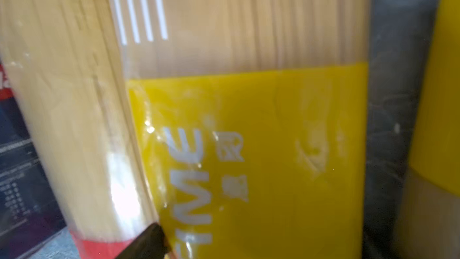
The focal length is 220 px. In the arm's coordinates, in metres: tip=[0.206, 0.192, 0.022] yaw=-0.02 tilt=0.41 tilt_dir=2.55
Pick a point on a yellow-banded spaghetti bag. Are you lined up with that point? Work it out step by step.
Yellow-banded spaghetti bag: at (263, 149)
Going straight down, the gripper lands at: (256, 233)
Error right in the image ≈ 0.008 m
Error up in the image ≈ 0.044 m
Image right, in the arm's axes = (cos(yaw), sin(yaw)) = (cos(-0.02), sin(-0.02)) = (1.000, -0.020)
Image up, in the arm's axes = (-sin(yaw), cos(yaw)) = (0.020, 1.000)
Move = error right * image right + error up * image up = 0.008 * (1.000, -0.020) + 0.044 * (0.020, 1.000) = (0.009, 0.044) m
Goal = tip + move = (0.206, 0.192) + (0.009, 0.044) = (0.215, 0.236) m
Length of the move = sqrt(0.009^2 + 0.044^2) = 0.045 m
Lined up (within 0.02 m)? 0.045 >= 0.02, so no
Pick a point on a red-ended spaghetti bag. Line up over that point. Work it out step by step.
Red-ended spaghetti bag: at (52, 81)
Going straight down, the gripper lands at: (256, 233)
Error right in the image ≈ -0.084 m
Error up in the image ≈ 0.059 m
Image right, in the arm's axes = (cos(yaw), sin(yaw)) = (cos(-0.02), sin(-0.02)) = (1.000, -0.020)
Image up, in the arm's axes = (-sin(yaw), cos(yaw)) = (0.020, 1.000)
Move = error right * image right + error up * image up = -0.084 * (1.000, -0.020) + 0.059 * (0.020, 1.000) = (-0.083, 0.061) m
Goal = tip + move = (0.206, 0.192) + (-0.083, 0.061) = (0.123, 0.253) m
Length of the move = sqrt((-0.083)^2 + 0.061^2) = 0.103 m
Lined up before the move (within 0.02 m)? 0.103 >= 0.02, so no
